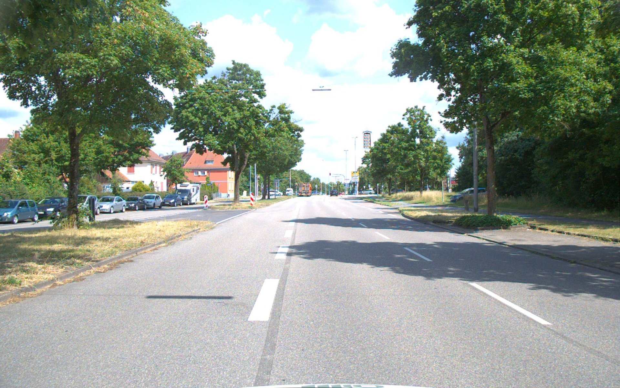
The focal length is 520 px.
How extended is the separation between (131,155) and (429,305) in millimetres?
53686

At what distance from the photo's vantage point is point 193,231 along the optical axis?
19231 millimetres

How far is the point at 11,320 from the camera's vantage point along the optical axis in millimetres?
6427

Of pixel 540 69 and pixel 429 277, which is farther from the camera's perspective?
pixel 540 69

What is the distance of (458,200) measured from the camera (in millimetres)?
53360

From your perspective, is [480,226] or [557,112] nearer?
[557,112]

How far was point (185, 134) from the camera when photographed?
5125cm

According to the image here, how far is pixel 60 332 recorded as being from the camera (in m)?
6.00

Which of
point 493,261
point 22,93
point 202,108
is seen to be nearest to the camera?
point 493,261

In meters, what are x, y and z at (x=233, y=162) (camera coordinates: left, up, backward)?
(8.84, 2.91, -56.71)

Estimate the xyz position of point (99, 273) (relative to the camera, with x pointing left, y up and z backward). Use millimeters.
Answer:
(4128, -1509, -9979)

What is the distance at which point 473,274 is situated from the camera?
10.5 metres

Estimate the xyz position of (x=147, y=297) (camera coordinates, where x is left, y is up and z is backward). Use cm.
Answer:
(253, -154, -787)

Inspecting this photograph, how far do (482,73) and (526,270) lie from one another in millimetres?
11487

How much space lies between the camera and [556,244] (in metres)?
15.7

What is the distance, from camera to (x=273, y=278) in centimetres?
972

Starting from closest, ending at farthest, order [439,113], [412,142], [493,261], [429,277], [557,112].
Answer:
[429,277] < [493,261] < [557,112] < [439,113] < [412,142]

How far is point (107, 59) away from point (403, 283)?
34.8ft

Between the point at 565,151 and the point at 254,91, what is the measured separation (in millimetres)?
28464

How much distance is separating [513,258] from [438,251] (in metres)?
2.11

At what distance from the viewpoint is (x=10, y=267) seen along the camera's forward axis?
9.74m

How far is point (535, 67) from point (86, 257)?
19.5m

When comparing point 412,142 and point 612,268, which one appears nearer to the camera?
point 612,268
